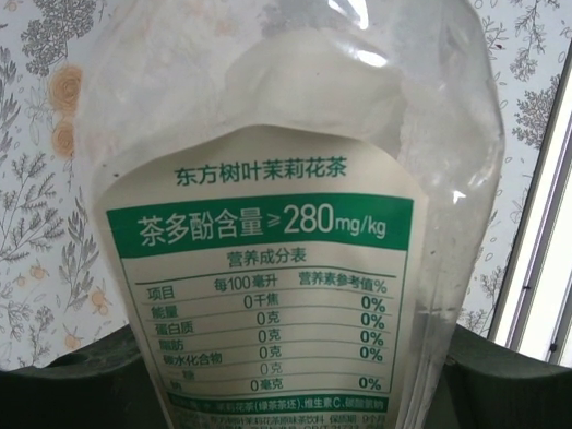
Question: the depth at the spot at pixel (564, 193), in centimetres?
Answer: 30.5 centimetres

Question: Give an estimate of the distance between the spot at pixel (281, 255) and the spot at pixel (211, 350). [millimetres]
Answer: 20 millimetres

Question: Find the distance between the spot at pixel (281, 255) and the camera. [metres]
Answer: 0.061 metres

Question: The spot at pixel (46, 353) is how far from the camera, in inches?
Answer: 15.0 inches

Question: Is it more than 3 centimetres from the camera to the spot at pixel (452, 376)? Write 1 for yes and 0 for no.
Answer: 1

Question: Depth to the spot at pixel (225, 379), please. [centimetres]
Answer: 7.0 centimetres

